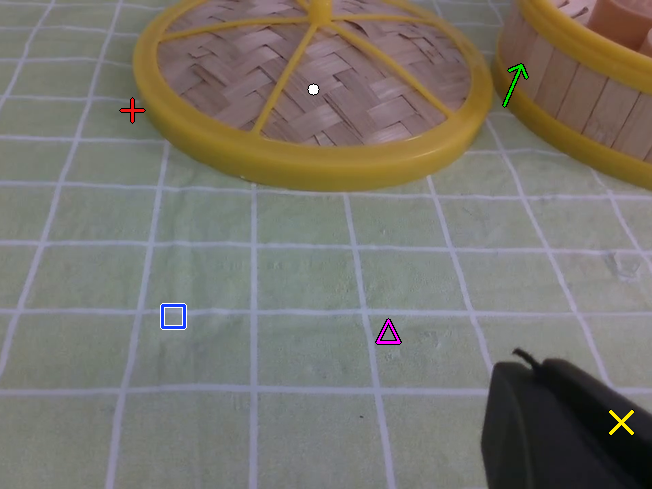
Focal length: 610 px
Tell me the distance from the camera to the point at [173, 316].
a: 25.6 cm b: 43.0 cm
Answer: a: 25.6 cm
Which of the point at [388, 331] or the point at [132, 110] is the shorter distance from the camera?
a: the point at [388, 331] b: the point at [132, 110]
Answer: a: the point at [388, 331]
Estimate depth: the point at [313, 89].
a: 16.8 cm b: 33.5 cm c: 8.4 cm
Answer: b: 33.5 cm
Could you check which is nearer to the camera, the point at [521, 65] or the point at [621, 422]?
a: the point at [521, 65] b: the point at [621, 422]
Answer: b: the point at [621, 422]
